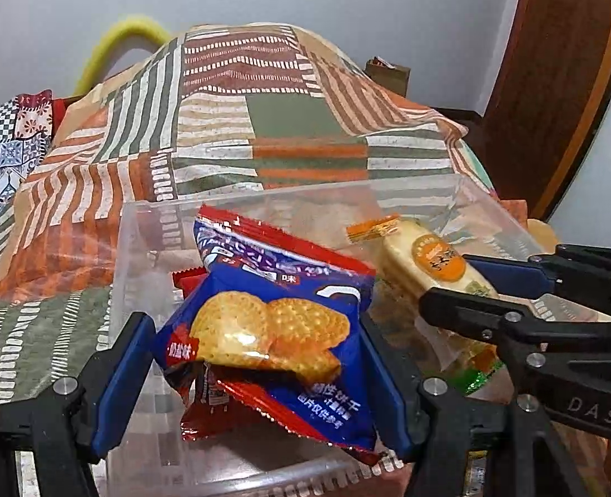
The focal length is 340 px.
point [440, 99] to the cracker pack @ [424, 255] dist: 214 cm
patchwork striped blanket in frame: yes
